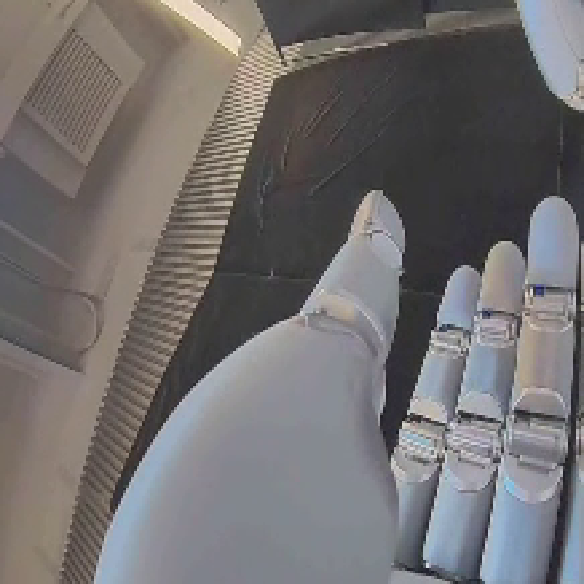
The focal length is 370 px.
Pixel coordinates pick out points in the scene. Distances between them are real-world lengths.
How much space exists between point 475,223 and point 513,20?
671 mm

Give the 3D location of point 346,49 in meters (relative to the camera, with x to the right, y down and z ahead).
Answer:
(0.189, -0.757, 1.314)

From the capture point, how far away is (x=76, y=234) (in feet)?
6.697

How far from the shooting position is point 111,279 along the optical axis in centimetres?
186.3

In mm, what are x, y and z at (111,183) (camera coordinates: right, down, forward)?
(-1092, -540, 2081)

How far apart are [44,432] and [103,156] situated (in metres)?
1.343

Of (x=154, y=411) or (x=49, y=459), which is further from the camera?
(x=49, y=459)

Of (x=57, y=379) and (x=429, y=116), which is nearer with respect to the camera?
(x=429, y=116)

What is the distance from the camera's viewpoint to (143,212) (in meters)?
1.908

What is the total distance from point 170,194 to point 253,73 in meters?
0.660

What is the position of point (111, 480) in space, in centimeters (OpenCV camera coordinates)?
(-76.9, 59.3, 134.4)

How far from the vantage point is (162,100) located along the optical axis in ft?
7.287

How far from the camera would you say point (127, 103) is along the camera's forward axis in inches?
86.83

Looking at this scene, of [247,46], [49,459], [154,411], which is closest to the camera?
[154,411]

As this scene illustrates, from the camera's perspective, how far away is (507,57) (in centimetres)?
90.0

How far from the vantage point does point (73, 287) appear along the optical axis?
193.7cm

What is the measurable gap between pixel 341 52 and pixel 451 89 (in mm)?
521

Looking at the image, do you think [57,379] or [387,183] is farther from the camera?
[57,379]

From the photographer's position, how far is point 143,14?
7.037 feet

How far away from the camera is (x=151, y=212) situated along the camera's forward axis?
1880 mm

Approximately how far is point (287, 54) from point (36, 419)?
186.1cm

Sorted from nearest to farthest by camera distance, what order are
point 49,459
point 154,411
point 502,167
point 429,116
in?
point 502,167, point 429,116, point 154,411, point 49,459

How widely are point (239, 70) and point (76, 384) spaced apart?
1602 millimetres
